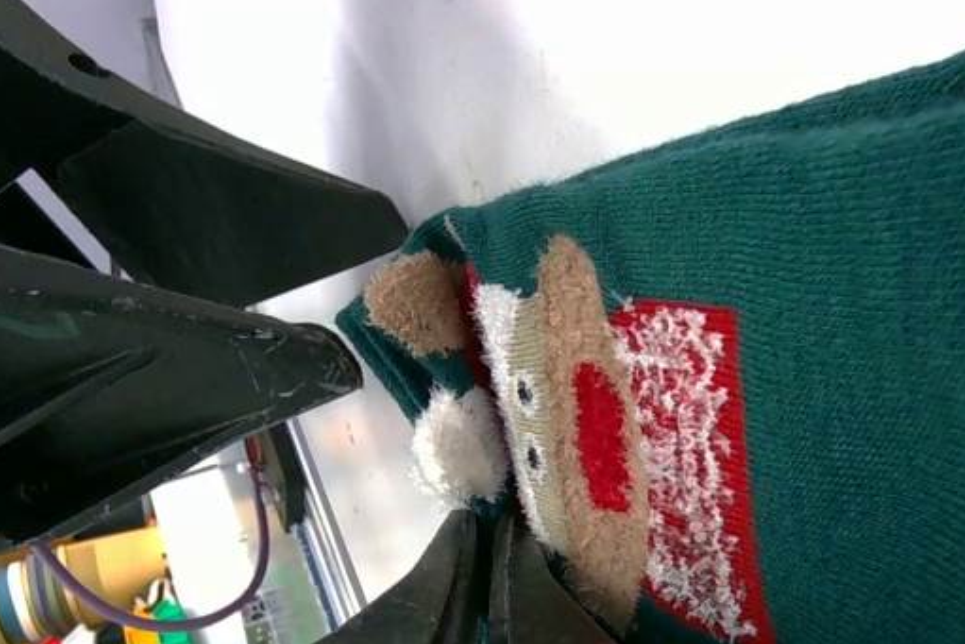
**Question:** Left or right of the gripper: the dark green fabric sock?
**Answer:** right

**Question:** How far is the dark green fabric sock from me, looking through this camera, in mm? Roughly is fine.
**Answer:** around 58 millimeters

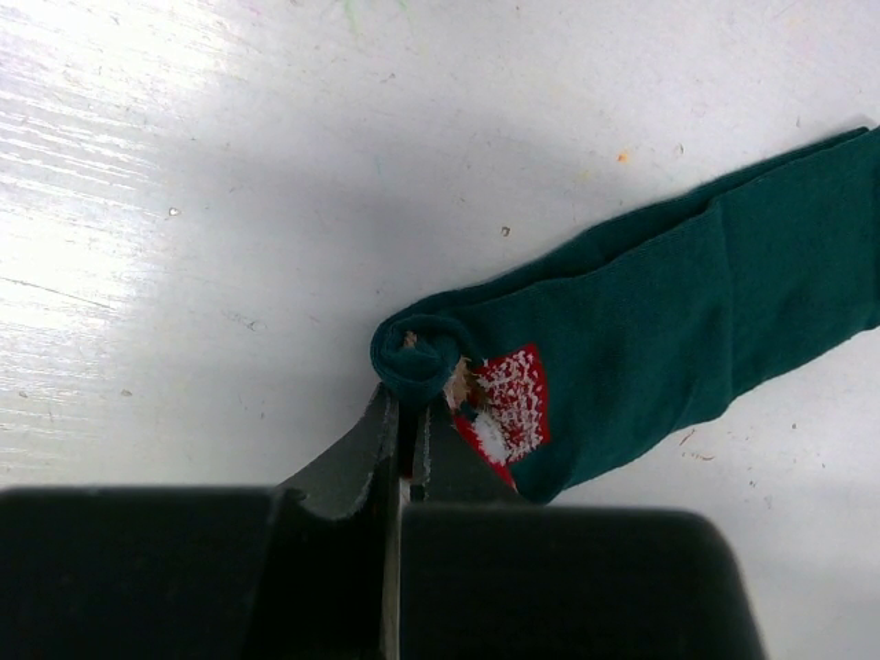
**Question:** Left or right of the gripper: the dark green fabric sock?
**Answer:** right

**Question:** How far is the dark green fabric sock from me, looking through this camera, in mm? Roughly is fine.
**Answer:** around 176 millimeters

